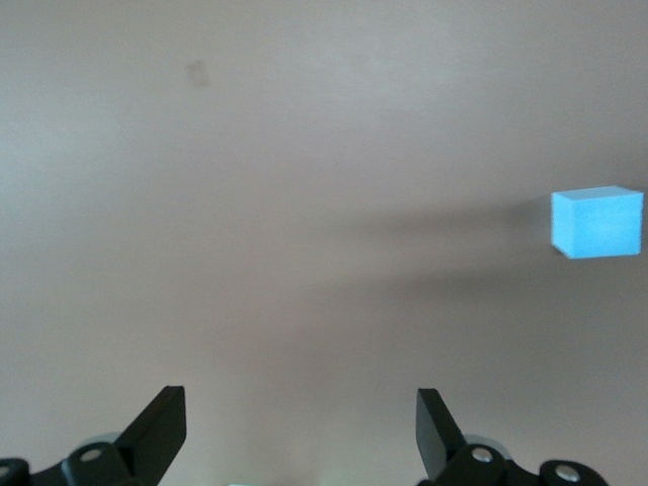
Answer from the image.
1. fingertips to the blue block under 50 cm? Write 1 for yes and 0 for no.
1
